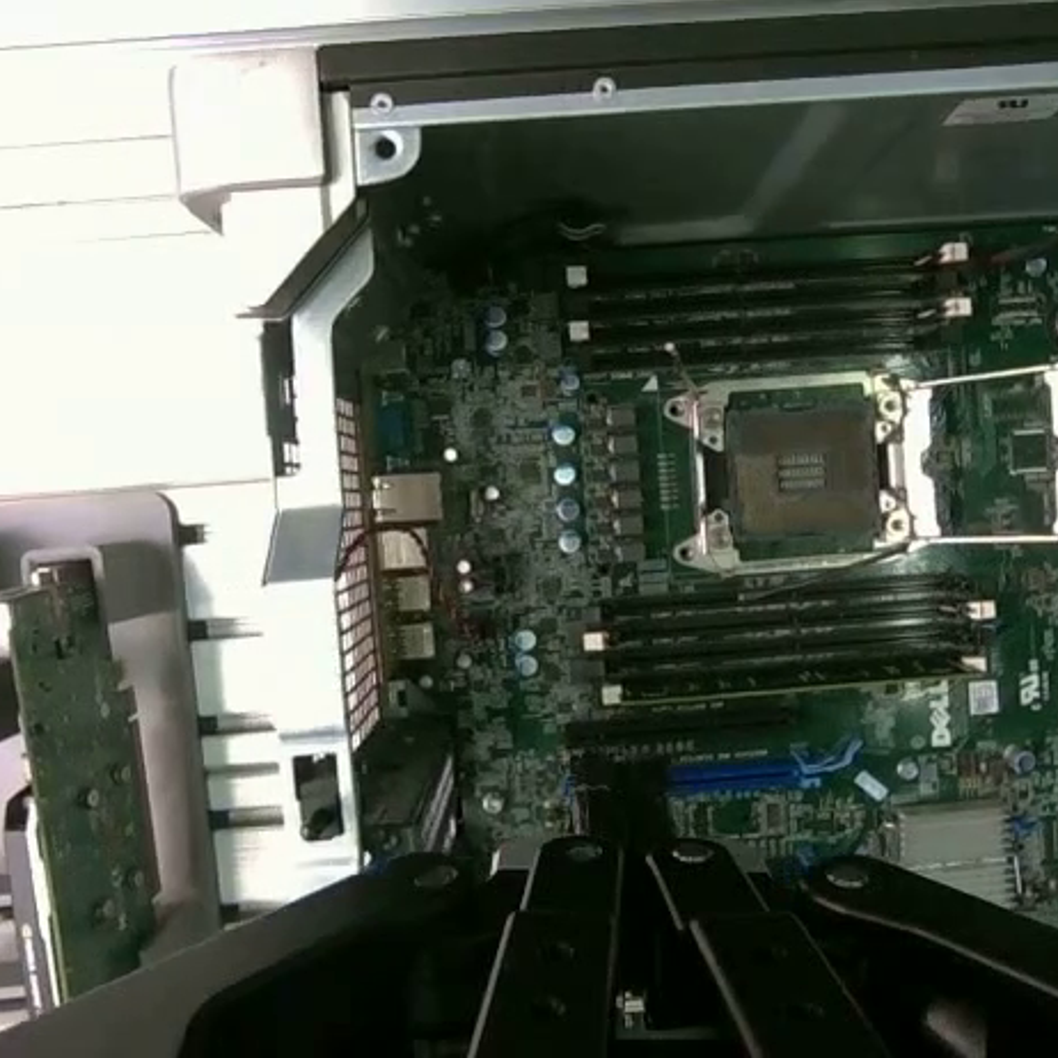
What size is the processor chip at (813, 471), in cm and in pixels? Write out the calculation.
Physical size ~ 5.8 cm
Endpoints: (732, 475), (879, 468)
Size in the image = sqrt((879 - 732)**2 + (475 - 468)**2) = 147 px
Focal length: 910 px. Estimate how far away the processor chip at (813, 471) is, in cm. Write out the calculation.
Distance from the camera = focal length * physical size / size in the image = 910 * 5.8 / 147 = 35.9 cm
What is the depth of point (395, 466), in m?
0.340
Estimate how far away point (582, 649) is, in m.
0.353
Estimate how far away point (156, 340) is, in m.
0.365
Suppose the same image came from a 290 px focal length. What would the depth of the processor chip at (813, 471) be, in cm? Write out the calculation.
Distance from the camera = focal length * physical size / size in the image = 290 * 5.8 / 147 = 11.4 cm
